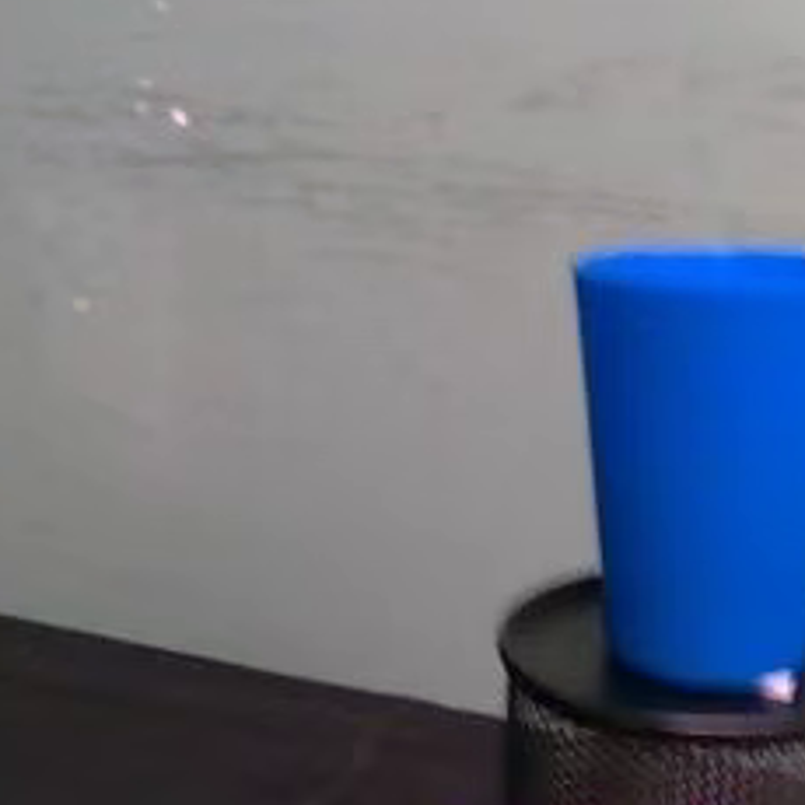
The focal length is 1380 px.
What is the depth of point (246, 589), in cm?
85.8
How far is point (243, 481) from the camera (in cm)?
83.2
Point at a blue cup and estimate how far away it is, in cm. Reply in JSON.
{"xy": [726, 351], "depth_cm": 24.8}
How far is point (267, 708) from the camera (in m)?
0.482
